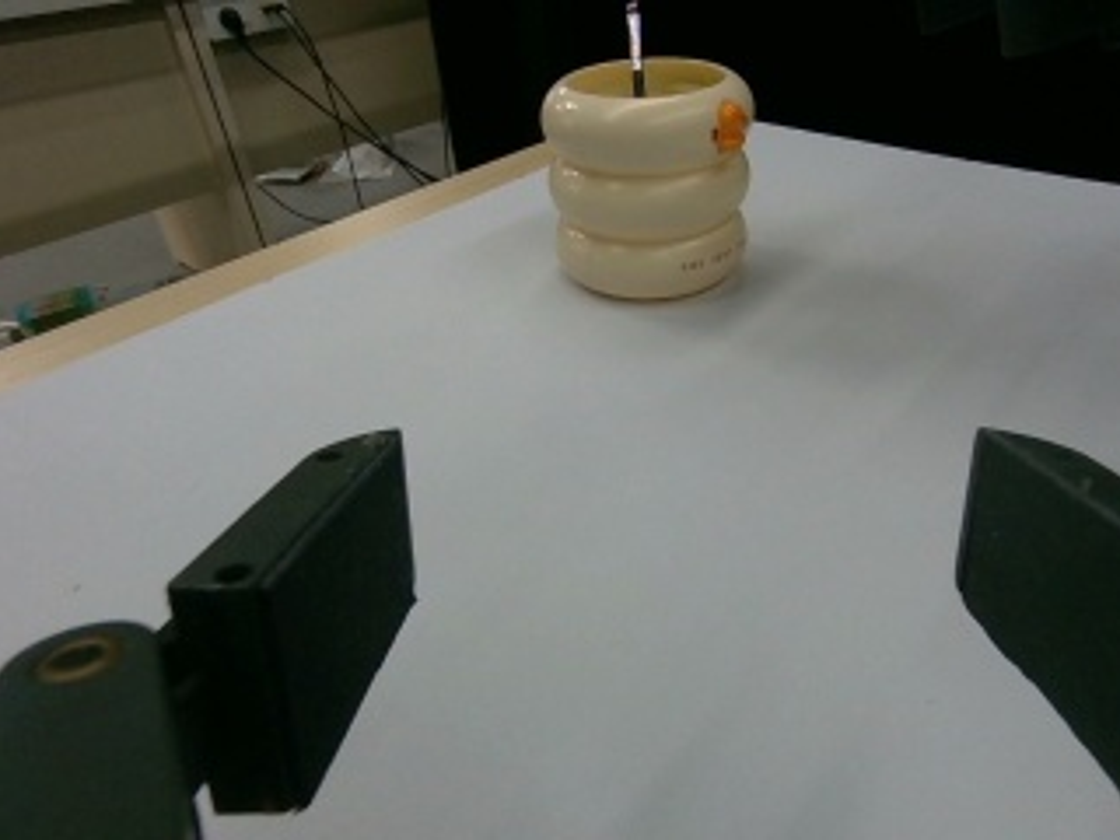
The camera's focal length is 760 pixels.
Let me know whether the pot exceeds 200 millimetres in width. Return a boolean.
false

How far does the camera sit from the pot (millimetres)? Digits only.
350

